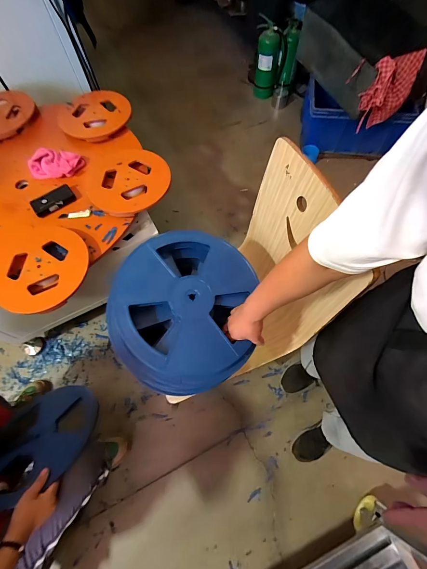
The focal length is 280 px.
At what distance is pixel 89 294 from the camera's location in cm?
107.9

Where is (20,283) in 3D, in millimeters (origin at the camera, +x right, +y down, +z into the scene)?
(-518, -3, 767)

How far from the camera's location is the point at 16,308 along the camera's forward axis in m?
0.737

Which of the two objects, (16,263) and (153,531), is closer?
(16,263)

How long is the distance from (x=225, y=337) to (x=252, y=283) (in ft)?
0.461

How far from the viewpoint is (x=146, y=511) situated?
0.965 meters

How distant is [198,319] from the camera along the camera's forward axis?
0.597 m

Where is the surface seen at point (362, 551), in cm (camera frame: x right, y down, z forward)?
(41.0, 73.7, 78.5)

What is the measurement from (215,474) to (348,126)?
5.373 ft

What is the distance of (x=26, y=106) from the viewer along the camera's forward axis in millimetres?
1155

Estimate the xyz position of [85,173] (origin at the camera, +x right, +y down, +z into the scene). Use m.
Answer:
(-0.432, -0.377, 0.962)

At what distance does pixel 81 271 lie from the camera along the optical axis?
80.3 cm

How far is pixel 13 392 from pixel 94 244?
2.455 ft

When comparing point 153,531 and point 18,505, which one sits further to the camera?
point 153,531

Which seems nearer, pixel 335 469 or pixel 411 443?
pixel 411 443

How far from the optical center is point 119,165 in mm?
936

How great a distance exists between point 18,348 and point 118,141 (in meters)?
0.926

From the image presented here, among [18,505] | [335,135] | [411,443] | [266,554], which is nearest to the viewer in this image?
[411,443]

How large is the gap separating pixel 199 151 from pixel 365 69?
2.694 ft

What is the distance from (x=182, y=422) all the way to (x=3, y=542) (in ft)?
2.000

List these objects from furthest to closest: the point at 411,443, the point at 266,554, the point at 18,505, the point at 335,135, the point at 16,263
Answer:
the point at 335,135 > the point at 266,554 > the point at 16,263 > the point at 18,505 > the point at 411,443

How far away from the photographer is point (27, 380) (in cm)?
114.5

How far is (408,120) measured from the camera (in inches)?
52.19
